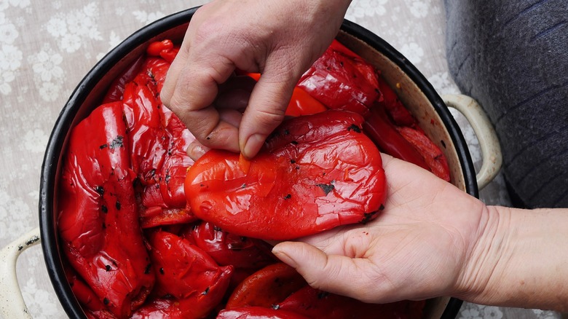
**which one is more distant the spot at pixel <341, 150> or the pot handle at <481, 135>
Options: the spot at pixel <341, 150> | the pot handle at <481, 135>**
the pot handle at <481, 135>

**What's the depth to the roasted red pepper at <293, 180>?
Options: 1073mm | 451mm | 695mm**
451mm

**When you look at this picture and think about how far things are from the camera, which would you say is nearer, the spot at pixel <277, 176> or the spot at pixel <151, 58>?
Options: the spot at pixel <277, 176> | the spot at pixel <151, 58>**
the spot at pixel <277, 176>

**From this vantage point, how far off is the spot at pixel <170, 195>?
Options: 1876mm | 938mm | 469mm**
469mm

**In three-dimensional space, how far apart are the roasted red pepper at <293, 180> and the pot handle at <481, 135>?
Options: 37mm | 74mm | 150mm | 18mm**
150mm

